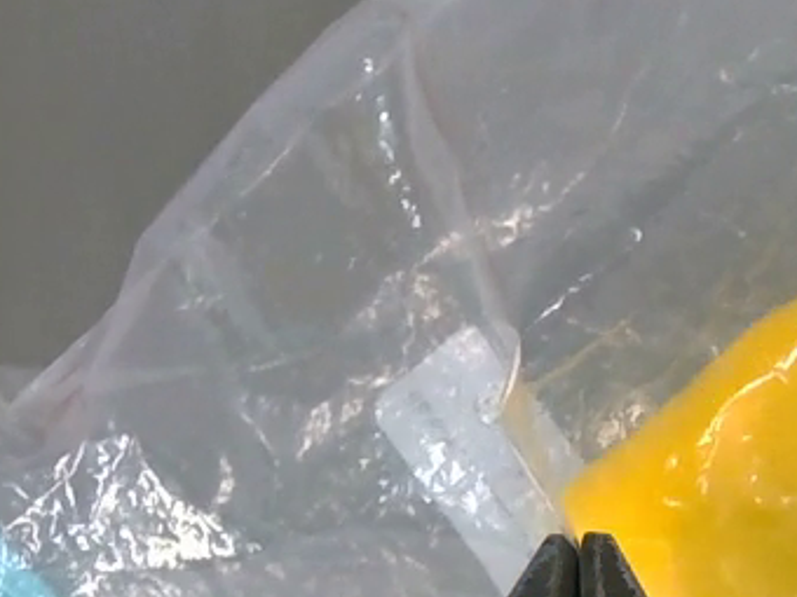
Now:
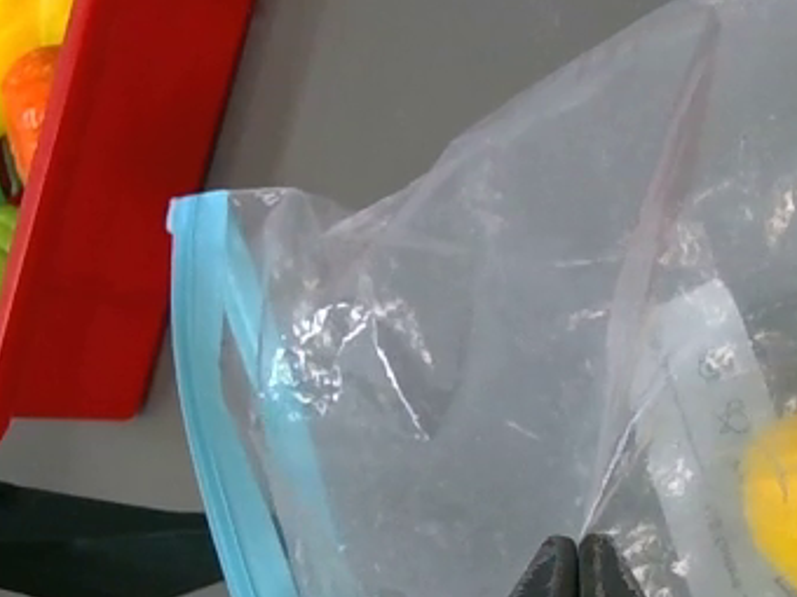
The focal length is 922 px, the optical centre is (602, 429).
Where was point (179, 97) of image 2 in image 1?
out of view
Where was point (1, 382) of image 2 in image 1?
out of view
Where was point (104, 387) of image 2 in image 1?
out of view
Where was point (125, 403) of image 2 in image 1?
out of view
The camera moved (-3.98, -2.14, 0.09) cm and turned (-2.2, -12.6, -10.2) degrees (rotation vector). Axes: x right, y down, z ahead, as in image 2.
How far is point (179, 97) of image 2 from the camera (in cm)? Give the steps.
Same point in image 1: out of view, so can't triangulate
Depth ~ 40.5 cm
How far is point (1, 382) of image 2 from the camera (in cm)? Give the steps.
Same point in image 1: out of view, so can't triangulate
Depth ~ 37.6 cm
